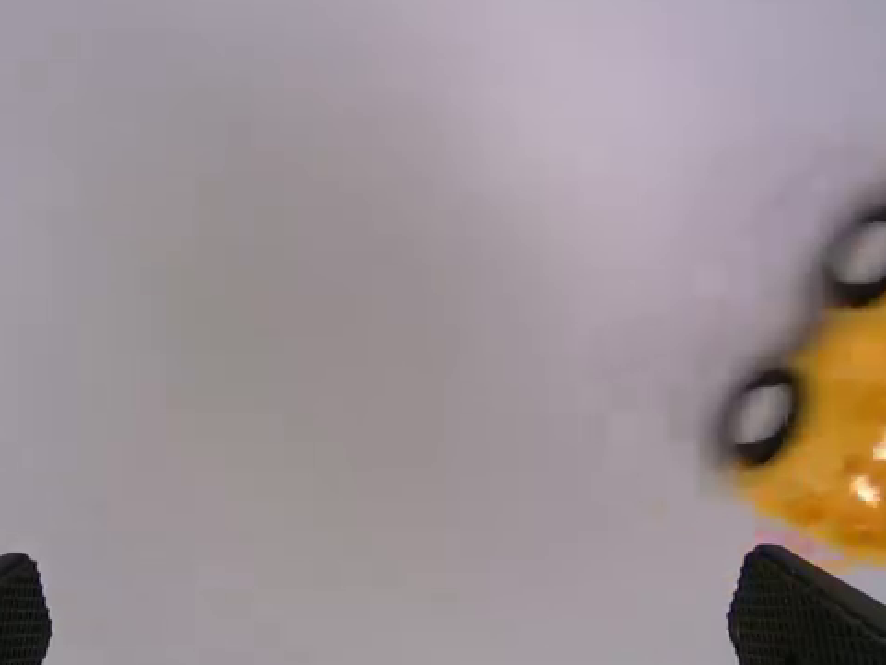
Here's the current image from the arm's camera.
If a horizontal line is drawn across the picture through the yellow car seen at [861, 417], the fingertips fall below it.
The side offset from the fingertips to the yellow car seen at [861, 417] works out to 12cm right.
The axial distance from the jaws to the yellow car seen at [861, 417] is 8cm.
